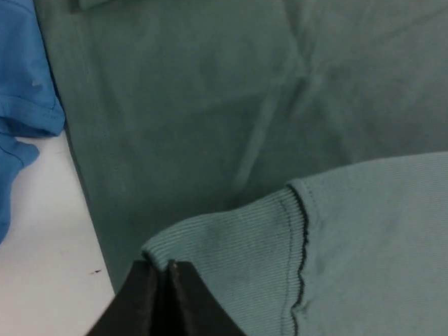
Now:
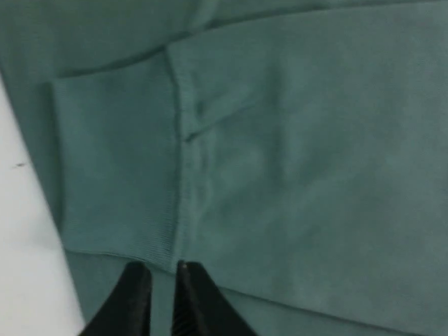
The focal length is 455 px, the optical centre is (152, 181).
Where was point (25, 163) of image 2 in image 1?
[101, 269]
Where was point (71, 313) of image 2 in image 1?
out of view
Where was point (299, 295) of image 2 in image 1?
out of view
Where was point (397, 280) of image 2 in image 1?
out of view
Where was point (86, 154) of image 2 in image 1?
hidden
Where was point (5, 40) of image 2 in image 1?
[90, 167]
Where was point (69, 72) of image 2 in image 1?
[140, 193]
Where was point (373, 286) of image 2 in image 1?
out of view
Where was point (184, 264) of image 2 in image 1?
on the gripper
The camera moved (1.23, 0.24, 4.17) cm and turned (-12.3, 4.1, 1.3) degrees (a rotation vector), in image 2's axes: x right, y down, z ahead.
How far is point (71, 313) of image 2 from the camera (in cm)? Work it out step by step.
In image 1: out of view, so can't triangulate
Depth by eye ≈ 22.5 cm
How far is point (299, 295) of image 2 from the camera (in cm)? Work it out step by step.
In image 1: out of view, so can't triangulate
Depth by eye ≈ 20.1 cm
